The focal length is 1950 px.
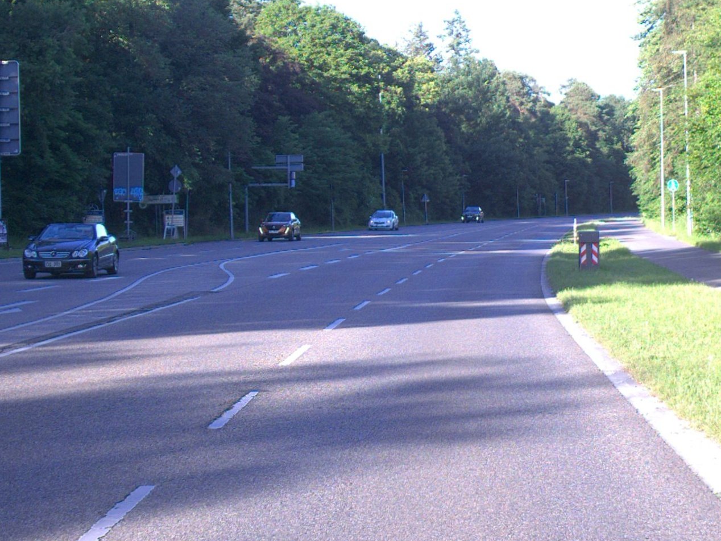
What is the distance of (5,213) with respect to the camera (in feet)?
262

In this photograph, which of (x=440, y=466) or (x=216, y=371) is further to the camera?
(x=216, y=371)

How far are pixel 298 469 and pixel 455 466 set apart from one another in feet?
3.22

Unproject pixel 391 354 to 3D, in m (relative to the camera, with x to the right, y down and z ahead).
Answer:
(0.35, 0.93, 21.76)

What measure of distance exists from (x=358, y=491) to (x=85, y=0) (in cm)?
6688

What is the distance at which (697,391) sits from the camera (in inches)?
639

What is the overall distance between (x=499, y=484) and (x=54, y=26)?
2618 inches

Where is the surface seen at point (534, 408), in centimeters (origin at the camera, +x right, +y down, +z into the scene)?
(142, 111, 1586)

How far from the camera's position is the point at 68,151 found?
80.3 m

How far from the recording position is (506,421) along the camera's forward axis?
1500cm

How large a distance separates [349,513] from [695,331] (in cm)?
1512

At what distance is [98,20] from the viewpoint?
77370 millimetres

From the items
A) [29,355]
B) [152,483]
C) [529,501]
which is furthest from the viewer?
[29,355]

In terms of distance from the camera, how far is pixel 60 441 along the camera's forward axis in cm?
1350

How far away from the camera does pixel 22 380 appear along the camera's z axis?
18.3 meters

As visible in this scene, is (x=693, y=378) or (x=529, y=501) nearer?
(x=529, y=501)

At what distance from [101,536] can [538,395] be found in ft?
26.1

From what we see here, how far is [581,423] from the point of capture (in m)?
14.9

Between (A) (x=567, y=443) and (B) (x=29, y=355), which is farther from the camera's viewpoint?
(B) (x=29, y=355)

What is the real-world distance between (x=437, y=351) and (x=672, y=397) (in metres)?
5.80

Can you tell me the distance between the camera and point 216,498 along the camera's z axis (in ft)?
35.5

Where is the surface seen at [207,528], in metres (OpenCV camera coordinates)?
(-0.76, 1.27, 9.73)

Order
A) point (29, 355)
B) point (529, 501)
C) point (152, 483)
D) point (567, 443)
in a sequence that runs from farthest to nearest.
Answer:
point (29, 355) > point (567, 443) > point (152, 483) > point (529, 501)
